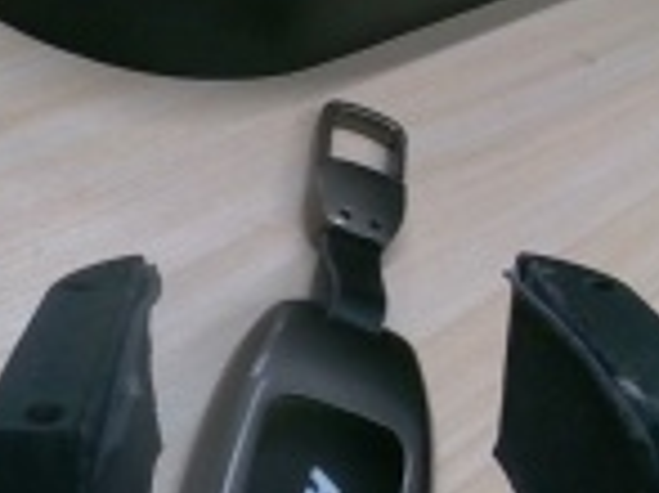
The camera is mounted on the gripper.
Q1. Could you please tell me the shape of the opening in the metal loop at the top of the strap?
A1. Roughly rectangular

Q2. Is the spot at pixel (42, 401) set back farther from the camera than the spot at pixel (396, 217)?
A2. no

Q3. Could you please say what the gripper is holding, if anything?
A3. Nothing; the jaws are open

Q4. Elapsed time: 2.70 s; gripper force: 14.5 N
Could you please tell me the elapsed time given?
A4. 2.70 s

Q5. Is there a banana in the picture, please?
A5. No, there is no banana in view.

